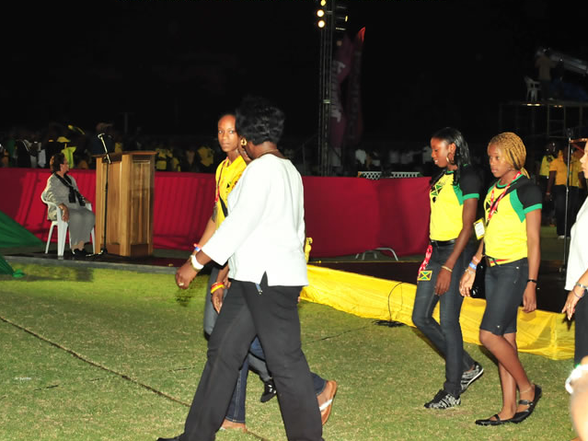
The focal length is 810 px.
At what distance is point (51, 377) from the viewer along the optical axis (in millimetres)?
5615

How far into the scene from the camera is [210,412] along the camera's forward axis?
4141 millimetres

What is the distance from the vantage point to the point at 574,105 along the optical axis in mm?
21280

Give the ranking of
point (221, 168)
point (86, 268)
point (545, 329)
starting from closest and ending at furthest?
point (221, 168)
point (545, 329)
point (86, 268)

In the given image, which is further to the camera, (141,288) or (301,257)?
(141,288)

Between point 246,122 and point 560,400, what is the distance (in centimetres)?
292

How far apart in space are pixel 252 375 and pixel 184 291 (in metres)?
3.40

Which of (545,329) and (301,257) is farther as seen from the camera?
(545,329)

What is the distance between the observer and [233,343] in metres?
4.16

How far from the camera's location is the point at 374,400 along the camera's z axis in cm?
539

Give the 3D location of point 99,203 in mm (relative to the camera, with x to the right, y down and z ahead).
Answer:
(-2866, -258, 11916)

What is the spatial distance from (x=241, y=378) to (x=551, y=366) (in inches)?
111

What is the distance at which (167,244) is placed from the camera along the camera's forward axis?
13121 millimetres

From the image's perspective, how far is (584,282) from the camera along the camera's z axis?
4046 mm

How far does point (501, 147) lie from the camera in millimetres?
4871

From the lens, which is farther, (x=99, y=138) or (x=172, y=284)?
(x=99, y=138)

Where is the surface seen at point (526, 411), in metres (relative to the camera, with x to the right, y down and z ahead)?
(1.41, 1.16, 4.96)

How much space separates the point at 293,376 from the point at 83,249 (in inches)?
345

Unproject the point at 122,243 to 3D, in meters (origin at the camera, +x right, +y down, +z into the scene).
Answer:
(-2.46, 0.33, 11.62)

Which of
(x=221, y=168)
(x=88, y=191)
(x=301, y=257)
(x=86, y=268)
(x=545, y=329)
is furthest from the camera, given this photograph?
(x=88, y=191)

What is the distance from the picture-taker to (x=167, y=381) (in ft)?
18.5

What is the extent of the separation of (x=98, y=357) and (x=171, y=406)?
4.44 ft

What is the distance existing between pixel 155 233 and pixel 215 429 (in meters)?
9.19
